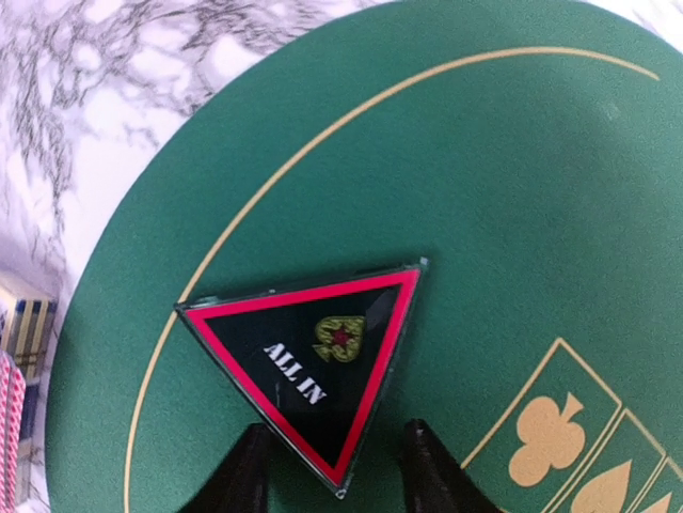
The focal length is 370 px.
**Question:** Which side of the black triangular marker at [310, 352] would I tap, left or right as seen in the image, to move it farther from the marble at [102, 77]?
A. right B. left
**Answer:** B

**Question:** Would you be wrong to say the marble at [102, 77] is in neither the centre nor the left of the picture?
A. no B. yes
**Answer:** B

